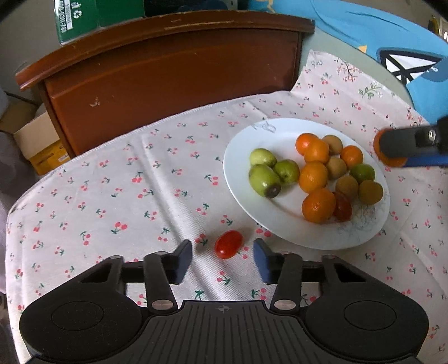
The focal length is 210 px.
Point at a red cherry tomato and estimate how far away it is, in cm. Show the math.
Location: (228, 243)
Opposite edges: (217, 256), (240, 233)
Apparent size = √((240 − 217)² + (256 − 233)²) = 33 px
True size ≈ 2.7 cm
Depth = focal length × true size / apparent size = 210 × 2.7 / 33 = 17.2 cm
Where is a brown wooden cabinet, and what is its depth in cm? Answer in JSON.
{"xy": [174, 81], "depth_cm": 27.0}
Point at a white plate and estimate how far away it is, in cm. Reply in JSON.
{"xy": [280, 221], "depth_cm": 17.9}
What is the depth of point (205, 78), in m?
0.29
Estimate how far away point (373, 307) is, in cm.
4.9
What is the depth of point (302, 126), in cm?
27.7
